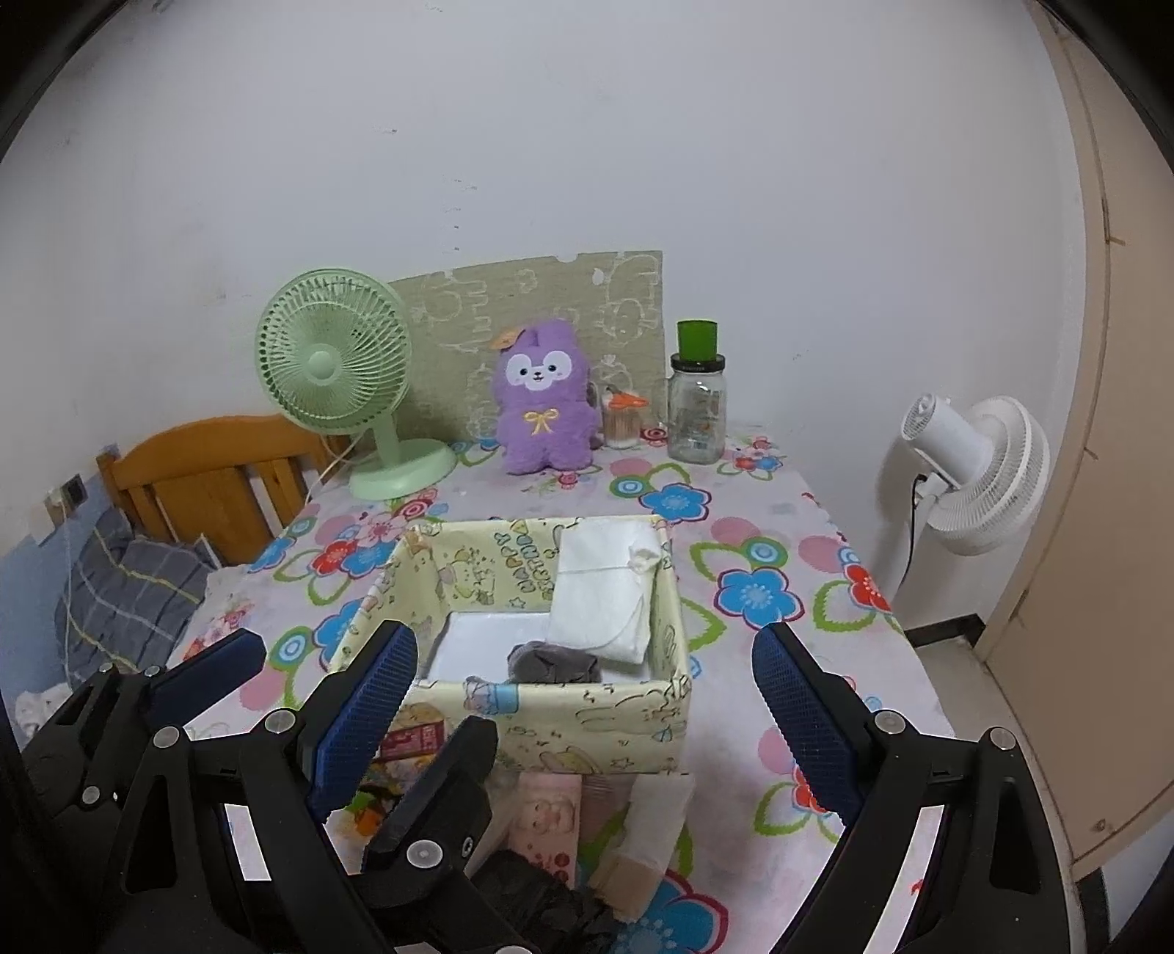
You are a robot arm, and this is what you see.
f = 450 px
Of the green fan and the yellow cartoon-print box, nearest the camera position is the yellow cartoon-print box.
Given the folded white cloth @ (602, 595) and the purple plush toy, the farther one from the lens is the purple plush toy.
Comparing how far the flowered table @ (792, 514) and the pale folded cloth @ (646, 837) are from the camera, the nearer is the pale folded cloth.
